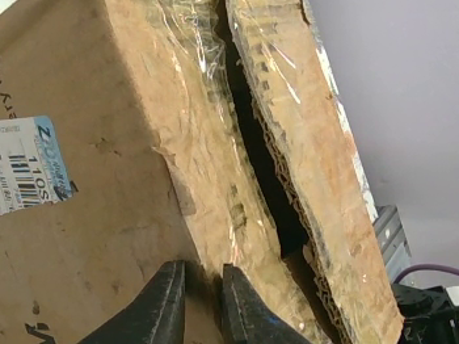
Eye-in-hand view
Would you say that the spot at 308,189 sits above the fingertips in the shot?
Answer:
yes
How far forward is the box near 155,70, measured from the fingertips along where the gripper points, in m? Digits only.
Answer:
0.034
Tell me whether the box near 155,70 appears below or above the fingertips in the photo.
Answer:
above
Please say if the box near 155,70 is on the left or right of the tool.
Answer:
left
